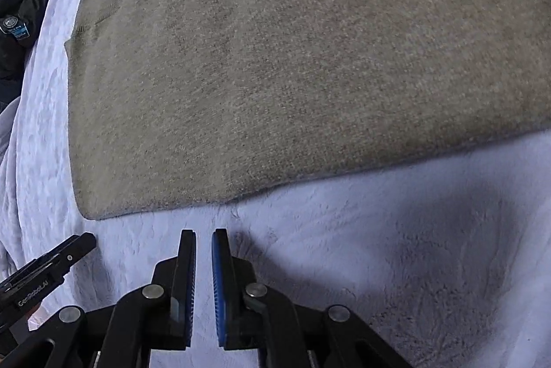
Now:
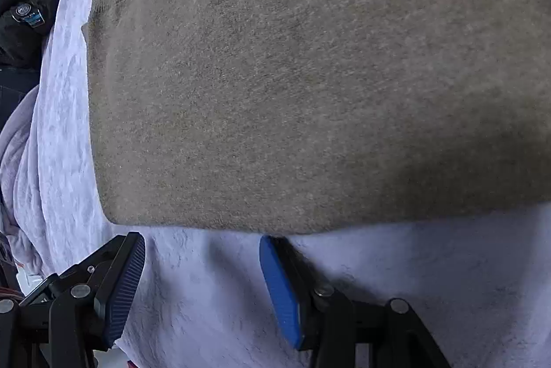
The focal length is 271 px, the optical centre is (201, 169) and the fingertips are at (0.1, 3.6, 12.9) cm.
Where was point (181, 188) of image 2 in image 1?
[141, 176]
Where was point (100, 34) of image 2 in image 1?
[81, 51]
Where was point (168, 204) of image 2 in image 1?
[131, 191]
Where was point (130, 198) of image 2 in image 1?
[100, 192]
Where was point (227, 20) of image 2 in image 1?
[177, 39]
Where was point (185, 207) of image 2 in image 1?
[144, 191]
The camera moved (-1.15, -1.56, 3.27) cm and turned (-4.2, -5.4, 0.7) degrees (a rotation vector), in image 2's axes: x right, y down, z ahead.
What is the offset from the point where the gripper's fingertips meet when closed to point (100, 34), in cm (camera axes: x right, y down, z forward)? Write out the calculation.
Match in image 1: (81, 51)
Lens distortion: too large to triangulate
Estimated depth ~ 23.5 cm
Right of the camera ~ -10.1 cm
Down from the camera ~ -13.6 cm
From the fingertips = (right, down, depth) - fingertips = (-10.1, -13.6, 23.5) - (0.1, 3.6, 12.9) = (-10.2, -17.2, 10.6) cm
Would the fingertips close on that exact spot? no
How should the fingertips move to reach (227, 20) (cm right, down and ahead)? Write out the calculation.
Match in image 1: (177, 39)
Lens distortion: too large to triangulate
Estimated depth ~ 11.8 cm
Right of the camera ~ 1.3 cm
Down from the camera ~ -7.3 cm
From the fingertips = (right, down, depth) - fingertips = (1.3, -7.3, 11.8) - (0.1, 3.6, 12.9) = (1.2, -10.9, -1.1) cm
Would the fingertips close on that exact spot? no
